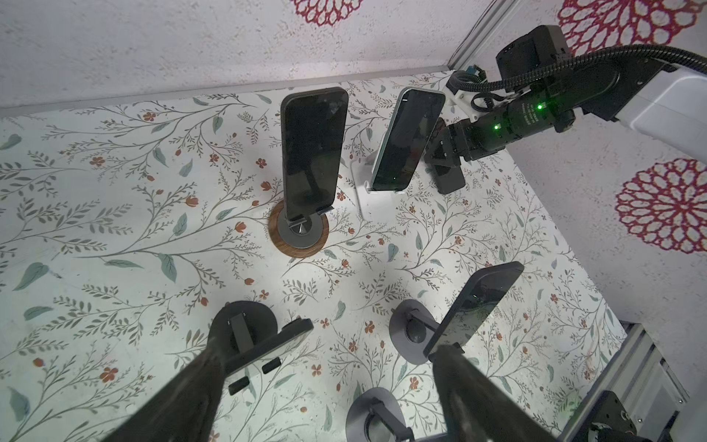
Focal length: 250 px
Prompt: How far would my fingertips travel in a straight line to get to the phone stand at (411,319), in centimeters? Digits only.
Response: 33

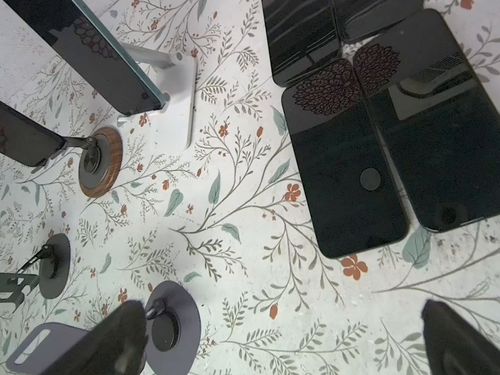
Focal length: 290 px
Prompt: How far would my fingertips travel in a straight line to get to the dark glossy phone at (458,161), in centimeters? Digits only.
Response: 16

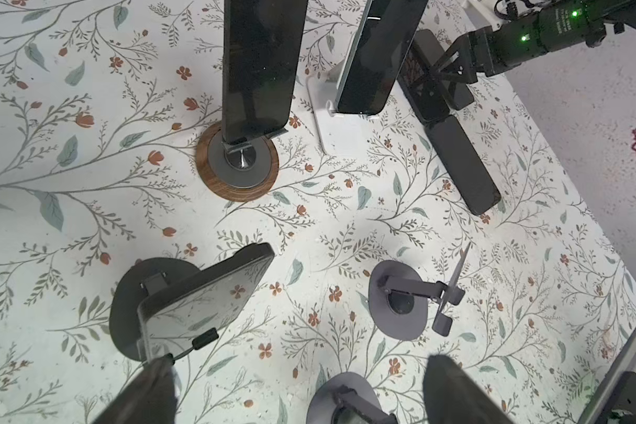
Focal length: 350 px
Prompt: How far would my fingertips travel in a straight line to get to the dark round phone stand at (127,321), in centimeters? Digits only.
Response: 26

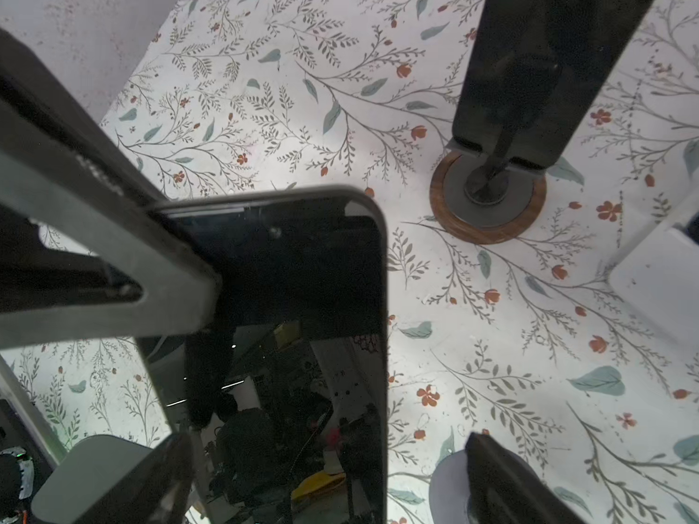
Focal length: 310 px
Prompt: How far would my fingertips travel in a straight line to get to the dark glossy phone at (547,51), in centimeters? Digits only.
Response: 21

